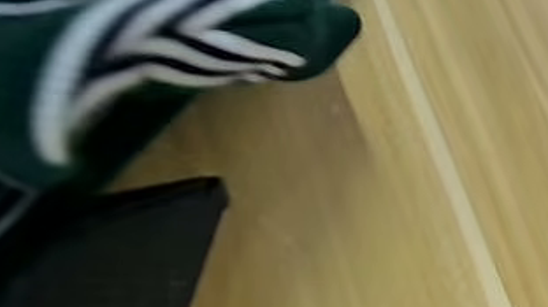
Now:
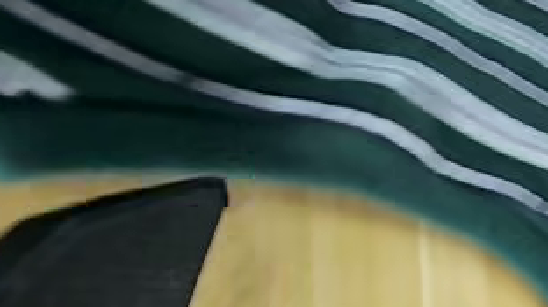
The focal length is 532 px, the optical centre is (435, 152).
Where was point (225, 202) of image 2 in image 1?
on the gripper
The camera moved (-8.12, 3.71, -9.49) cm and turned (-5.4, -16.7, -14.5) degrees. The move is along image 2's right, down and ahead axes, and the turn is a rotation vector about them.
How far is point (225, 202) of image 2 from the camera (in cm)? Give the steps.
In image 1: it moves with the camera, so can't triangulate
Depth ≈ 10.0 cm
